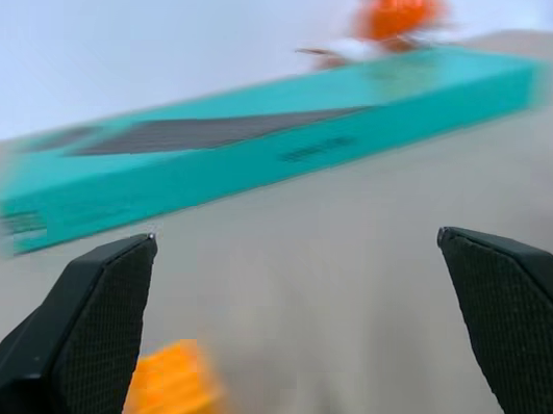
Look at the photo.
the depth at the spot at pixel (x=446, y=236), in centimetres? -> Maybe 10 centimetres.
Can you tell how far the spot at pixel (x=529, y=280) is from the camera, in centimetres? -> Close to 7 centimetres.
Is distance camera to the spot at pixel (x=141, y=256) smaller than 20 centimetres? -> yes
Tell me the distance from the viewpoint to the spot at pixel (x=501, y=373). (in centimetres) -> About 8 centimetres from the camera.
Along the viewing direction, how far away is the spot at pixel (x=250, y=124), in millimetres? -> Depth: 367 millimetres.
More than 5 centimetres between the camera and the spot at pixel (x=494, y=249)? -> yes
